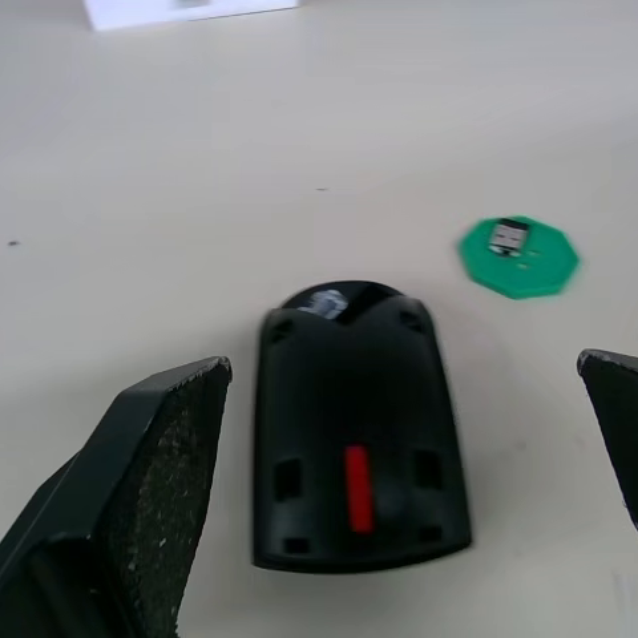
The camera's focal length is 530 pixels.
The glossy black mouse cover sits 131 millimetres from the camera.
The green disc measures 45 millimetres across.
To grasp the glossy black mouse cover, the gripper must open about 58 millimetres.
